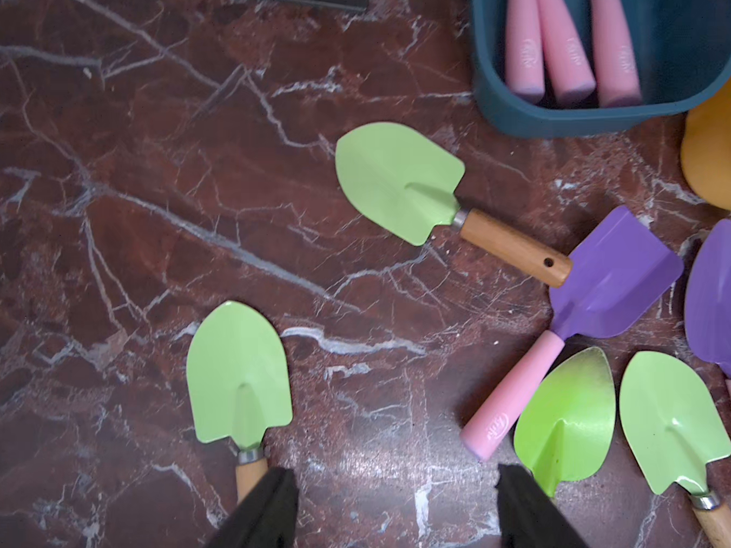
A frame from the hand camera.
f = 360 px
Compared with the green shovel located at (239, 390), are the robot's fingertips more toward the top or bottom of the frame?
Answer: bottom
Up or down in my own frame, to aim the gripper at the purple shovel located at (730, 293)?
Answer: down
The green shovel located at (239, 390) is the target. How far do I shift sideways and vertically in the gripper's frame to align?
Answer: left: 4.7 in; down: 4.3 in
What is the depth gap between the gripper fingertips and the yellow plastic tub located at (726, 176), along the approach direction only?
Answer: 7.3 in
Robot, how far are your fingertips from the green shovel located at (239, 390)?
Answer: 8.7 in
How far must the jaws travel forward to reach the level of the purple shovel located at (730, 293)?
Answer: 7.2 in
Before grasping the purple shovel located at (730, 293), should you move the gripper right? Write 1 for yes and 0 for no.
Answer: 1
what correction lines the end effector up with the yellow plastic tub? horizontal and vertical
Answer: right: 8.8 in; up: 1.4 in
